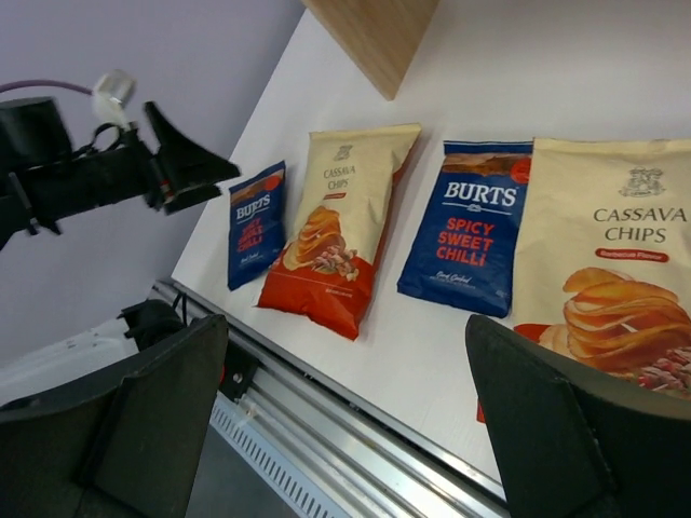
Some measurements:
Query: Which has the larger depth value, the spot at pixel <212, 113> or the spot at pixel <39, 489>?
Result: the spot at pixel <212, 113>
Query: Is the spot at pixel <350, 479> nearer to the camera than the spot at pixel <388, 242>, or the other way round?
Result: the spot at pixel <350, 479>
Query: Pick the farther one: the spot at pixel <156, 381> or the spot at pixel <235, 212>.
Result: the spot at pixel <235, 212>
Query: Could you estimate how far the spot at pixel <103, 409> is from the camera?
Result: 74 mm
Query: If you measured straight from the spot at pixel <212, 113> to the spot at pixel <235, 212> with a ruler, what would you get?
Result: 278 mm
